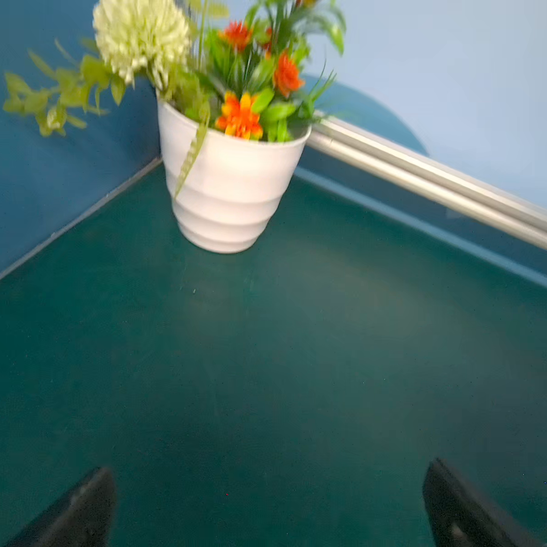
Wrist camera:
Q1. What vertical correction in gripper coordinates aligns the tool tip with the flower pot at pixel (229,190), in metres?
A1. Up 0.047 m.

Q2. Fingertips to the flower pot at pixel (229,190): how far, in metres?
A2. 0.177 m.

